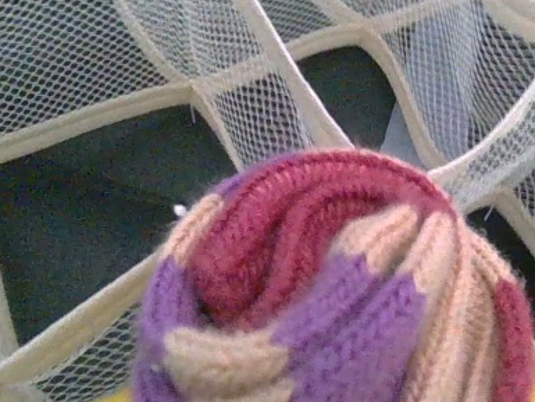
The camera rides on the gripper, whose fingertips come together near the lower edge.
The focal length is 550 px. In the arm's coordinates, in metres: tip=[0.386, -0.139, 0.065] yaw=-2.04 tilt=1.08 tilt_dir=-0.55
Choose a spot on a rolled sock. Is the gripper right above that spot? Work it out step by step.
Rolled sock: pixel (332, 308)
Where the gripper would land: (341, 385)
Gap right in the image ≈ -0.007 m
Gap up in the image ≈ -0.002 m
Image right, in the arm's axes = (cos(yaw), sin(yaw)) = (cos(-2.04), sin(-2.04)) = (-0.452, -0.892)
Image up, in the arm's axes = (-sin(yaw), cos(yaw)) = (0.892, -0.452)
Move = gap right × image right + gap up × image up = -0.007 × (-0.452, -0.892) + (-0.002) × (0.892, -0.452) = (0.001, 0.007) m
New position = tip + move = (0.386, -0.139) + (0.001, 0.007) = (0.387, -0.132) m
Length of the move = √(0.001² + 0.007²) = 0.007 m
Lined up (within 0.02 m)? 0.007 < 0.02, so yes
